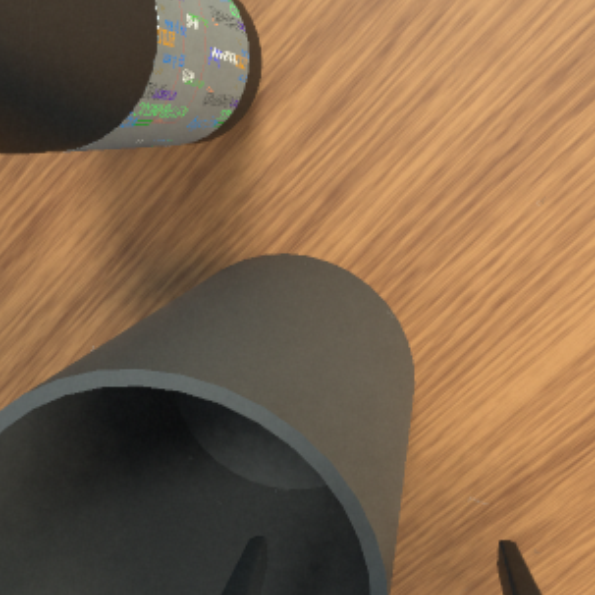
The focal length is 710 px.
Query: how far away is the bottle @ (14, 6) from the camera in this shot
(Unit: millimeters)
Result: About 111 millimetres from the camera.
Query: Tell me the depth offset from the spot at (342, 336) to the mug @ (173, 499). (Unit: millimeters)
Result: The mug @ (173, 499) is farther by 47 millimetres.
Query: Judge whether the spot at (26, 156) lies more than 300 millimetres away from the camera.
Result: no
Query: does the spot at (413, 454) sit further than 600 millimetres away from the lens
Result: no
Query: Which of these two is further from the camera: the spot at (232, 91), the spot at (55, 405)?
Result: The farther one is the spot at (232, 91).
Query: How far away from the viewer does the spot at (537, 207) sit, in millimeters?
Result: About 210 millimetres from the camera.
